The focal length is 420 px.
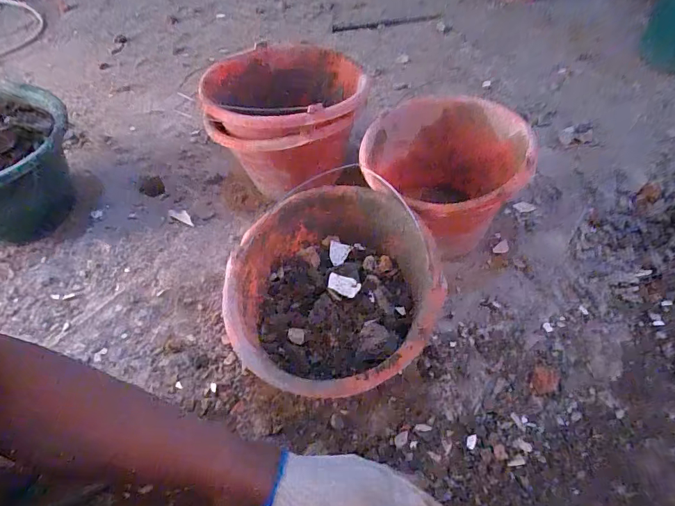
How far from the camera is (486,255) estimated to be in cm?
64.7

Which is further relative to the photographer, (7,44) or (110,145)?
(7,44)

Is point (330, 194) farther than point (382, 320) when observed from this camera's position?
Yes

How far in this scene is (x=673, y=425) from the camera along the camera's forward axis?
48.7 cm

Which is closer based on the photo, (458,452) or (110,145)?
(458,452)

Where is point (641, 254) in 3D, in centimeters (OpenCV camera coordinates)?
(46.7, 0.3, 64.9)

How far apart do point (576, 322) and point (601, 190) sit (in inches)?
11.30

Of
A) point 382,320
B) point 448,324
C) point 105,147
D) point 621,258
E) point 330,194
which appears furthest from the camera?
point 105,147

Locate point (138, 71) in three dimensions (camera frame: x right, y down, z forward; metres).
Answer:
(-0.460, -0.419, 0.982)

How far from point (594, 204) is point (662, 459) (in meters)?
0.402

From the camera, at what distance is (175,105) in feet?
2.853

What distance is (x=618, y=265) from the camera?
0.642 metres

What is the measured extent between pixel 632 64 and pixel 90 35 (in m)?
1.293

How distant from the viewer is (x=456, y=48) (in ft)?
3.365

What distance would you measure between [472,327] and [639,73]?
0.785 metres

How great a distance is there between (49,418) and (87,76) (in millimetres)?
883

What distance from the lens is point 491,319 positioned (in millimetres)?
585

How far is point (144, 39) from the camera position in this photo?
3.469ft

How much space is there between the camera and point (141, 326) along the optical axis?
0.599 m

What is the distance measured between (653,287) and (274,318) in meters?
0.545

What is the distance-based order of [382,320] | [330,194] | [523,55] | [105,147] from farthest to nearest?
[523,55]
[105,147]
[330,194]
[382,320]

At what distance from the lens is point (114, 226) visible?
712 mm

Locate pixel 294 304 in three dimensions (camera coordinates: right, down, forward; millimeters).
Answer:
(-50, 60, 493)
